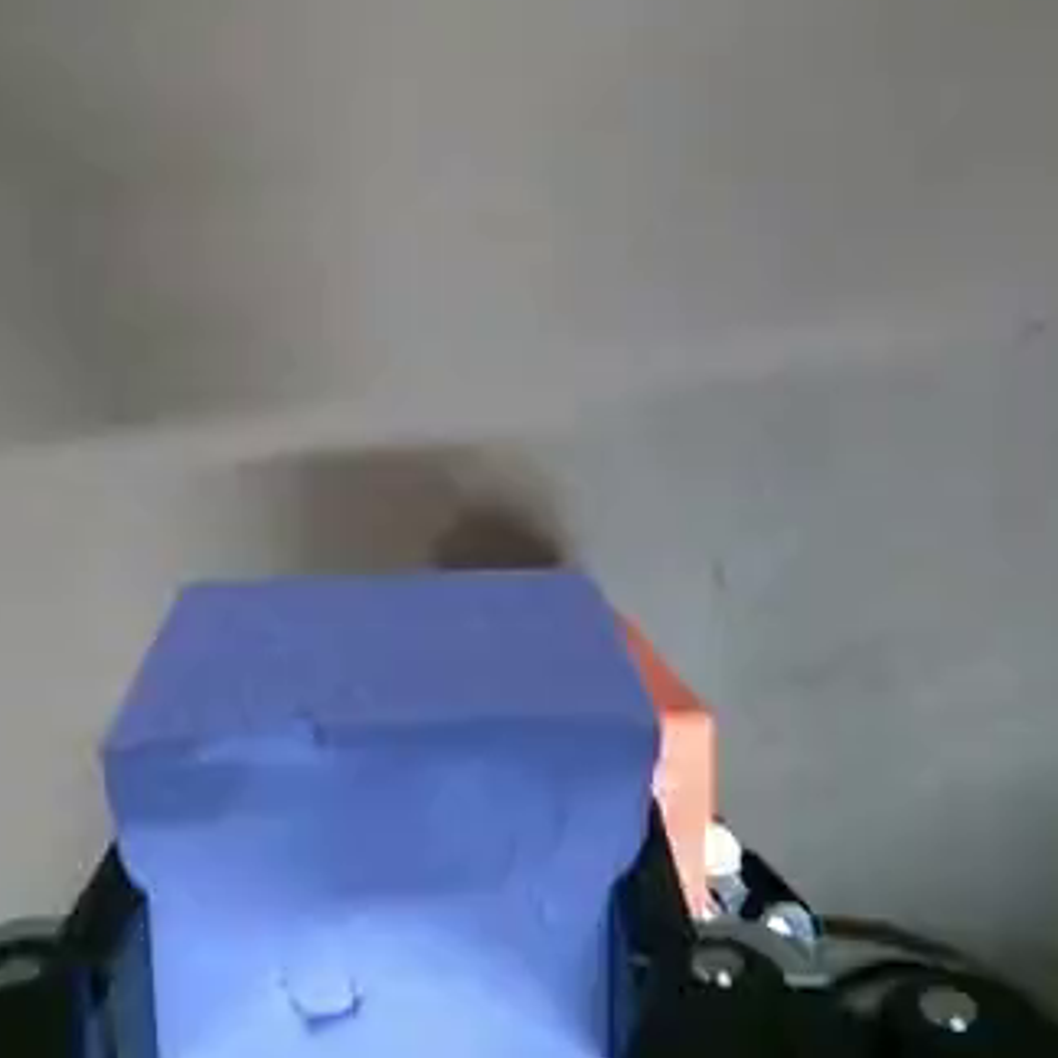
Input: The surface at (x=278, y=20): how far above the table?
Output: It's 0cm up.
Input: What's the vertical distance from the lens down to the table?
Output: The camera is at 30cm.
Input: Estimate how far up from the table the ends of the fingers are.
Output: The drop is 16cm.
